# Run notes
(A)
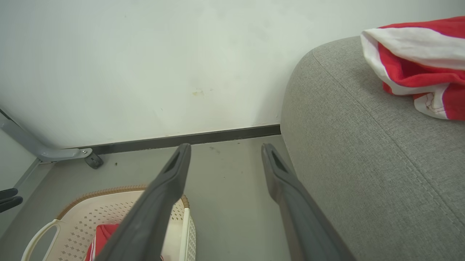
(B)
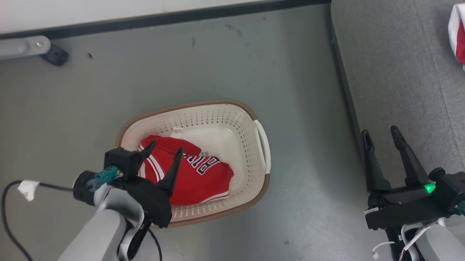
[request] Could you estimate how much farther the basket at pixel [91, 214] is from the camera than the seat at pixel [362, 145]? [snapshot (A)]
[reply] 204 mm
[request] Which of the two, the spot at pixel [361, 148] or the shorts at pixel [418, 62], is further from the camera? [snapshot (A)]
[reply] the spot at pixel [361, 148]
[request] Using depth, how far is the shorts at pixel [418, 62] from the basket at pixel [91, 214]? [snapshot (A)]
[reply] 627 mm
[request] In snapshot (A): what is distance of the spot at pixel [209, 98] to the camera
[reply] 530 mm
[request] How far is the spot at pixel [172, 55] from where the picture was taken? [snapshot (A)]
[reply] 437 mm
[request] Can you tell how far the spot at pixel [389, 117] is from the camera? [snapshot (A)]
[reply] 193 mm
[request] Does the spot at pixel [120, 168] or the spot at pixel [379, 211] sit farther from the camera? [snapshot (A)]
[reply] the spot at pixel [120, 168]
